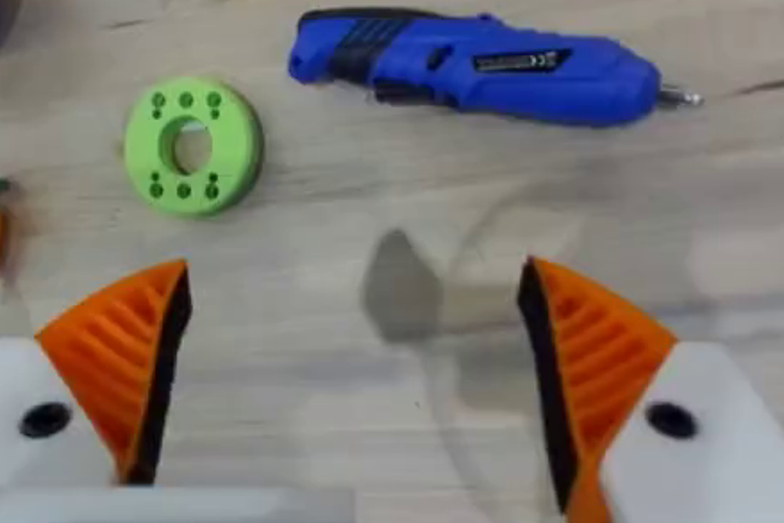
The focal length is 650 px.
the blue screwdriver size along longest axis (inches):
9
the blue screwdriver depth value (inches):
14
width (the blue screwdriver) (inches):
2
